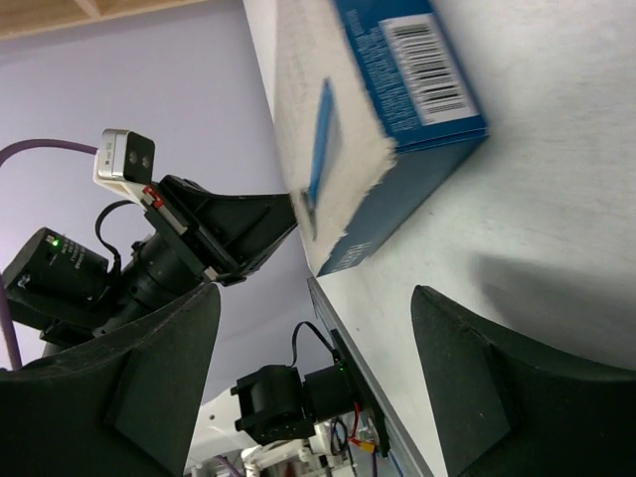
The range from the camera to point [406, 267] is 9 inches.
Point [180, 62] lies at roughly 25 inches from the camera.
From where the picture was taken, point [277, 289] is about 31 inches away.
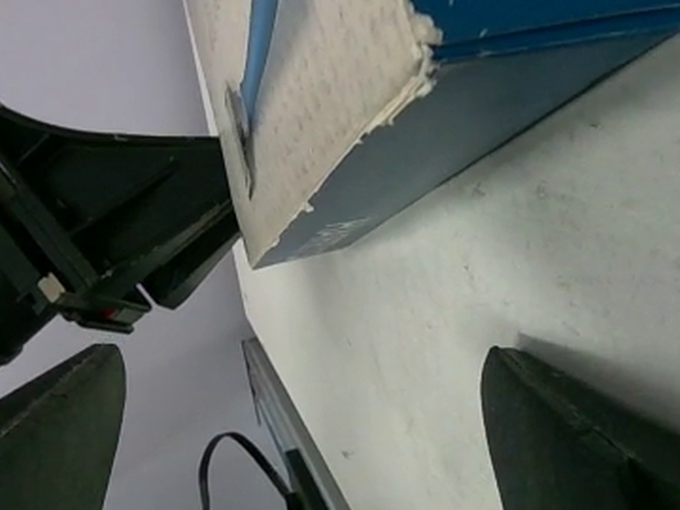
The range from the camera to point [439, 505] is 9 inches.
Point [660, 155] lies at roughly 4 inches from the camera.
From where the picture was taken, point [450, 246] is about 7 inches away.
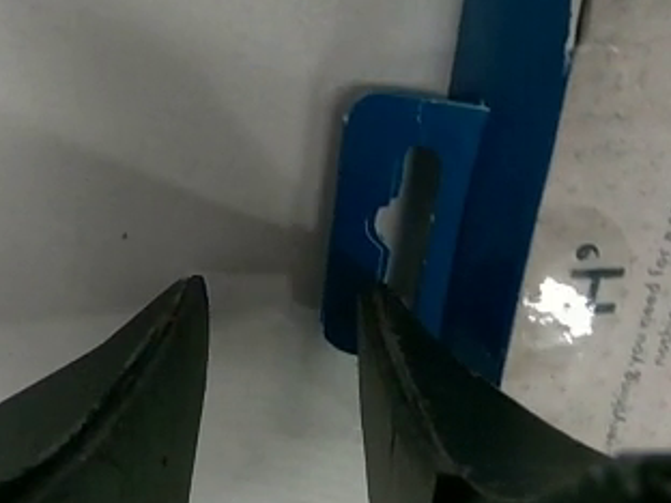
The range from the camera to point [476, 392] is 4 inches.
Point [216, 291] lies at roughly 6 inches from the camera.
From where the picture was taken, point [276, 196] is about 6 inches away.
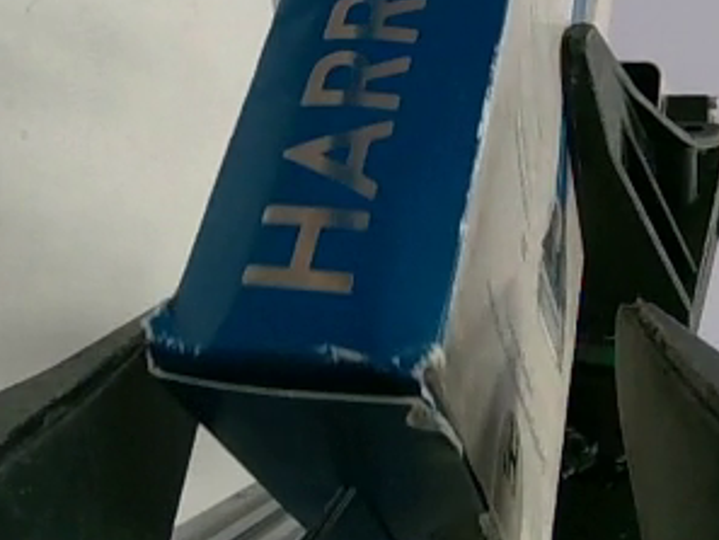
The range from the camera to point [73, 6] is 21 inches.
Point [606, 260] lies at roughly 9 inches from the camera.
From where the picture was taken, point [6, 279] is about 18 inches away.
